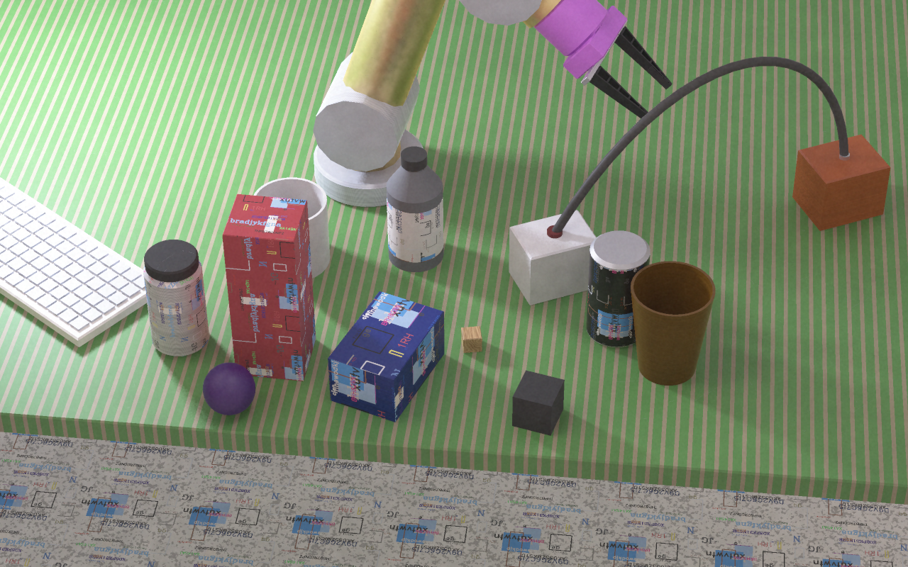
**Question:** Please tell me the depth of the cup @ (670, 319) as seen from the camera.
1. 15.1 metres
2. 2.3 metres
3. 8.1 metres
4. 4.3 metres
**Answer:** 2. 2.3 metres

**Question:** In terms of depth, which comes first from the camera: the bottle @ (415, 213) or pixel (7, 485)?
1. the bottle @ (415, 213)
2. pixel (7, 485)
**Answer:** 1. the bottle @ (415, 213)

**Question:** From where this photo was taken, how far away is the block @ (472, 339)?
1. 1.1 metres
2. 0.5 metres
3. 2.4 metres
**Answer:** 3. 2.4 metres

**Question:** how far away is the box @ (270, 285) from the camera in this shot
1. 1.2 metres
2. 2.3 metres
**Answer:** 2. 2.3 metres

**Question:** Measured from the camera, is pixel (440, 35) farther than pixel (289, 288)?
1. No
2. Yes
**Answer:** 2. Yes

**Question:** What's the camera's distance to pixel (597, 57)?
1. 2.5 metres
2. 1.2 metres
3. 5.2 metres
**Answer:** 1. 2.5 metres

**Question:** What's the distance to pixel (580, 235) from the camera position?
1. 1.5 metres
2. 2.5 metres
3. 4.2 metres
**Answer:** 2. 2.5 metres

